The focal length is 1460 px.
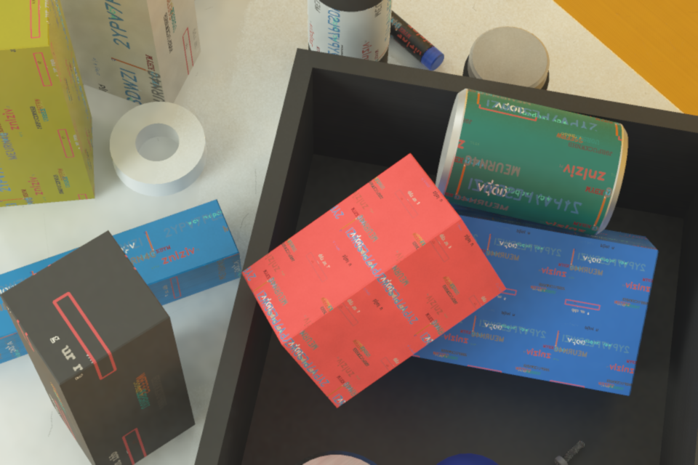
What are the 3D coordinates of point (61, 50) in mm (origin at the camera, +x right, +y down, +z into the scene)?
(-185, -117, 943)

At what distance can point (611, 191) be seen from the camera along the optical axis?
0.908 metres

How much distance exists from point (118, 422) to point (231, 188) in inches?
9.16

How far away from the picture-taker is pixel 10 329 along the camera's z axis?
973 millimetres

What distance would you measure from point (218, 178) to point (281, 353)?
0.483ft

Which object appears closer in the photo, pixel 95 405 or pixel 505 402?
pixel 95 405

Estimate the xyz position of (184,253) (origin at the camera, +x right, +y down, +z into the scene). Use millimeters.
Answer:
(-113, 15, 1000)

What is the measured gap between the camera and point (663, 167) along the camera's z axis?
1003 millimetres

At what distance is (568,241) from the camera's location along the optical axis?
3.048 feet

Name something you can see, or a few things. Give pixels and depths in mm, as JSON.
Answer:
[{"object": "box", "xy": [372, 281], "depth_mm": 835}, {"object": "bolt", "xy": [568, 454], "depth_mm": 972}]

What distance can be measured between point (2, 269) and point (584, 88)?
1.484 ft

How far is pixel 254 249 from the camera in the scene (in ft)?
2.998

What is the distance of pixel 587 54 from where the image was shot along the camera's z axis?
44.33 inches

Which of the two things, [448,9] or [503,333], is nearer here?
[503,333]

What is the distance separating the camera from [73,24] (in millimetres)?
1031

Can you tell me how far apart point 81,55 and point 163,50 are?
0.237ft

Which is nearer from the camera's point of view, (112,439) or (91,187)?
(112,439)

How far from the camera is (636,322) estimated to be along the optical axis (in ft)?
3.055
